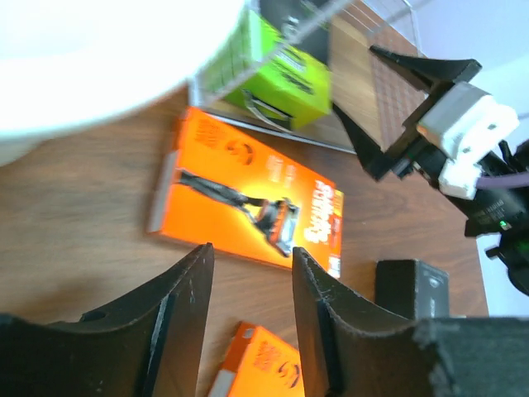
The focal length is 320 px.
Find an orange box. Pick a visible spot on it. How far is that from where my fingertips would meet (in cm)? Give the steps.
Where the fingertips would meet: at (252, 254), depth ≈ 14.8 cm
Orange box: at (230, 192), depth ≈ 25.1 cm
Ahead = object depth - fingertip depth = 25.1 - 14.8 = 10.3 cm
Right of the fingertips ≈ -2.3 cm
Down from the fingertips ≈ -3.1 cm
Total distance = √(ahead² + right² + down²) = √(10.3² + (-2.3)² + (-3.1)²) = 11.0 cm
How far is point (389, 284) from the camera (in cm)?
39.2
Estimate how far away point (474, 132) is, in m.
0.195
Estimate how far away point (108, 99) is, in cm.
6.3
